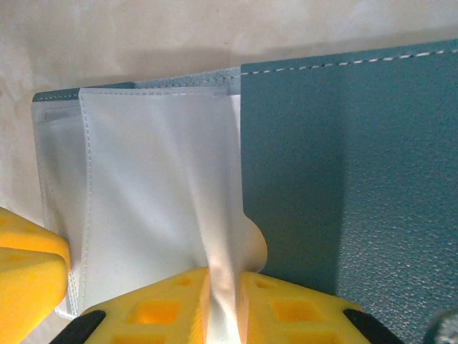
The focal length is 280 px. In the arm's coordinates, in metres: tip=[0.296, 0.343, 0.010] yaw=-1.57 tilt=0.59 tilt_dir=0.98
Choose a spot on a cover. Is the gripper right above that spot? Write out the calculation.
Cover: at (351, 180)
Spot straight below the gripper: (236, 276)
Offset right in the image ≈ 0.035 m
Offset up in the image ≈ 0.036 m
Image right, in the arm's axes = (cos(yaw), sin(yaw)) = (cos(-1.57), sin(-1.57)) = (0.001, -1.000)
Image up, in the arm's axes = (-sin(yaw), cos(yaw)) = (1.000, 0.001)
Move = offset right × image right + offset up × image up = 0.035 × (0.001, -1.000) + 0.036 × (1.000, 0.001) = (0.036, -0.035) m
Target = tip + move = (0.296, 0.343) + (0.036, -0.035) = (0.332, 0.308) m
Distance to move = √(0.036² + (-0.035)²) = 0.050 m
Lined up (within 0.02 m)? 0.050 ≥ 0.02, so no
